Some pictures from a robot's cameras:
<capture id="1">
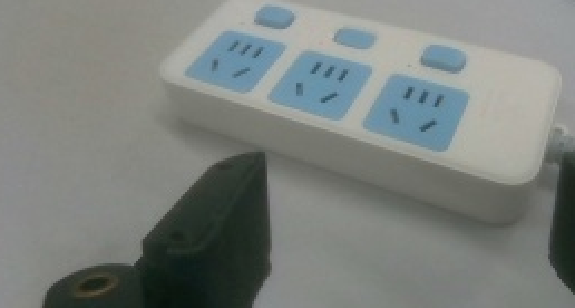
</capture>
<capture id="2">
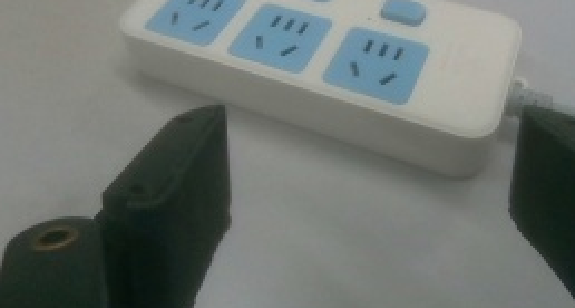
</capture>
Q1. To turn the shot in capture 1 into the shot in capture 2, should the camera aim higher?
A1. no

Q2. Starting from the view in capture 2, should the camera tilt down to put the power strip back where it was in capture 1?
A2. no

